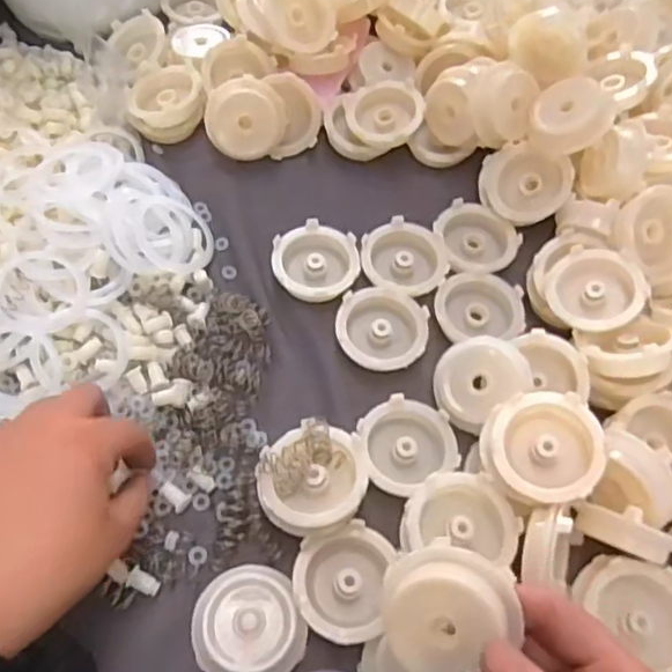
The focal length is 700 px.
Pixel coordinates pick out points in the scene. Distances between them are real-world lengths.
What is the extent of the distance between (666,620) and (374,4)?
1.436 ft

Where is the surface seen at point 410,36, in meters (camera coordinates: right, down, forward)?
(0.055, -0.221, 0.512)

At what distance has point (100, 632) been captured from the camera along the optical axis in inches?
13.04

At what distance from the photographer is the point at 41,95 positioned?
478 mm

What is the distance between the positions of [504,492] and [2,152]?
1.218 ft

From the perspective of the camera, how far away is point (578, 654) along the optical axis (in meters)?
0.26

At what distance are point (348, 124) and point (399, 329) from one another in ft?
0.53

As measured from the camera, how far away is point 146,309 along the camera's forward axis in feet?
1.36

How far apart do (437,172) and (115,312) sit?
24.8 cm

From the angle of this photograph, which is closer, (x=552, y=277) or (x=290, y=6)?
(x=552, y=277)

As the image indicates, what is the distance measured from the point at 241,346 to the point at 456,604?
205mm

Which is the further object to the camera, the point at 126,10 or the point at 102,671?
the point at 126,10

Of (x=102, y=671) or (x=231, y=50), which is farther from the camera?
(x=231, y=50)

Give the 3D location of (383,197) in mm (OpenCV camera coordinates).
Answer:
(34, -100, 501)

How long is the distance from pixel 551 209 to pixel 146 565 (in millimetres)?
324

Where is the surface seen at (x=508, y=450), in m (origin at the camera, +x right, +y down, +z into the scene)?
(0.088, 0.059, 0.359)

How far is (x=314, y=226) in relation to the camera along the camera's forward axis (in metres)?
0.45

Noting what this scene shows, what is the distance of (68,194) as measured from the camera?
419 mm

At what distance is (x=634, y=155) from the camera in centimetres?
42.1

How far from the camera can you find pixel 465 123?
470 mm

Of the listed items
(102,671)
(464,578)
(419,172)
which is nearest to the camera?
(464,578)

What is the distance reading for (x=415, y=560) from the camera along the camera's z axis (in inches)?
10.72

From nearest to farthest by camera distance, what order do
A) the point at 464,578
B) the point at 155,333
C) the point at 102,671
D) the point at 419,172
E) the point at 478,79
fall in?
the point at 464,578 < the point at 102,671 < the point at 155,333 < the point at 478,79 < the point at 419,172
